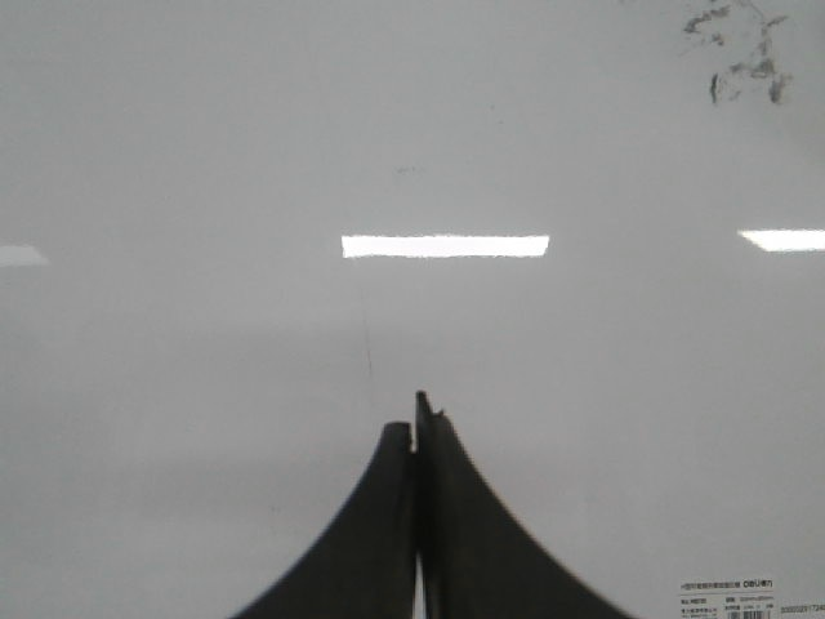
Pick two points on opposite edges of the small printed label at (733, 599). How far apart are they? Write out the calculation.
Real size ≈ 5.5 cm
Opposite edges: (679, 599), (775, 599)
Size in pixels = 775 − 679 = 96 px
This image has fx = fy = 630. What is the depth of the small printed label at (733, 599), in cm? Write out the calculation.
Depth = focal length × real size ÷ size in pixels = 630 × 5.5 ÷ 96 = 36.1 cm
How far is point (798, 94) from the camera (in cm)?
32.2
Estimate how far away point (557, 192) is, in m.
0.321
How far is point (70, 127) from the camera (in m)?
0.318
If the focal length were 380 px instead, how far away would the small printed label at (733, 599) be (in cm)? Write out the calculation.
Depth = focal length × real size ÷ size in pixels = 380 × 5.5 ÷ 96 = 21.8 cm
